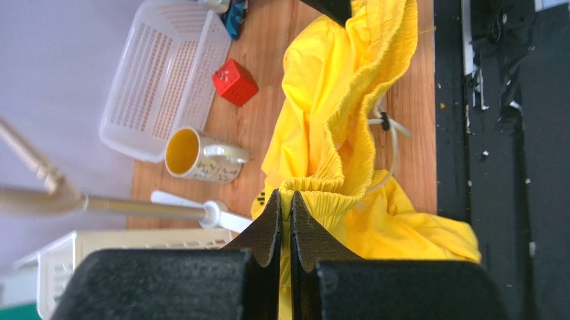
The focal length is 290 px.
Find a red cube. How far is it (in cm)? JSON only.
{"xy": [234, 83], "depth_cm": 54.2}
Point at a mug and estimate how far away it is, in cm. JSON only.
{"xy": [205, 159], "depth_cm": 48.4}
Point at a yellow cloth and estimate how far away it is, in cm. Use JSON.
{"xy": [410, 232], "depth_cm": 36.6}
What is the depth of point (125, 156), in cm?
74.1
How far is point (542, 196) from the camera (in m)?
0.341
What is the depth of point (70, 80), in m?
0.637
